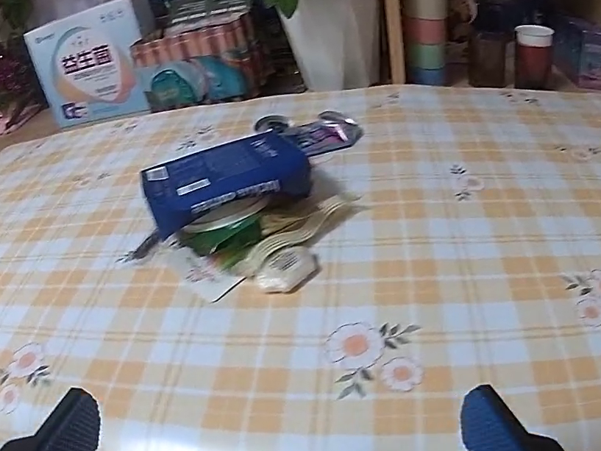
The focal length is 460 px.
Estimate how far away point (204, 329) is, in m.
0.335
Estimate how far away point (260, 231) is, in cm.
37.1
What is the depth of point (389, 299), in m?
0.328
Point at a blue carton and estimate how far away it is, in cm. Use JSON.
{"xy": [180, 188], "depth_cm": 40.0}
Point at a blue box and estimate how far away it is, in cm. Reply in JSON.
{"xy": [581, 43], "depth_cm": 59.8}
